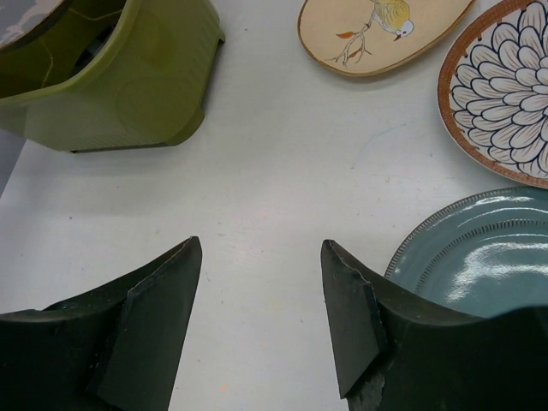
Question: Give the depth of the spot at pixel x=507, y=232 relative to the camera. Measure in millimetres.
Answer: approx. 267 millimetres

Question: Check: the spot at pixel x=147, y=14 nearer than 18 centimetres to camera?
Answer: nope

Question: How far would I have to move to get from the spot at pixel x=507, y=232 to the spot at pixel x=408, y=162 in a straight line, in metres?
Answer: approx. 0.108 metres

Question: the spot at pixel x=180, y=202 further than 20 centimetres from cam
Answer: yep

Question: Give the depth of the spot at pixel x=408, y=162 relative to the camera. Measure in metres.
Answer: approx. 0.333 metres

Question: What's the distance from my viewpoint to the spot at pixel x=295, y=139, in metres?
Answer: approx. 0.400 metres

